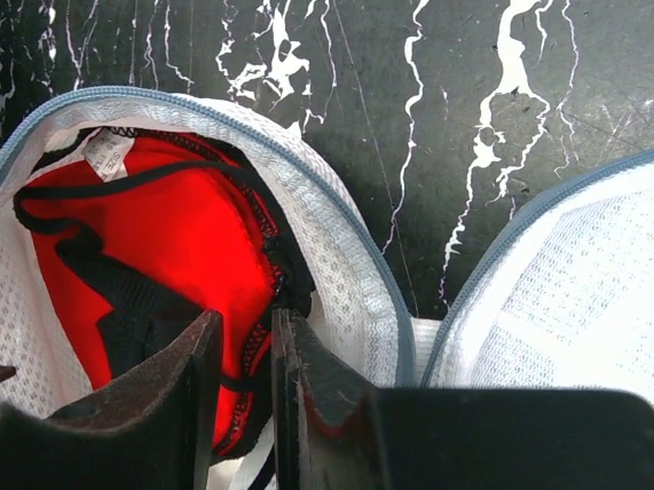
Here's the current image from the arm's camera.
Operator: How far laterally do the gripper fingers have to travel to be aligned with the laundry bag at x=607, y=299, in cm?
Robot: Right: 13.2 cm.
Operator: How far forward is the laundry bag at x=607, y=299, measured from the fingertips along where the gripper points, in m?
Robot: About 0.021 m.
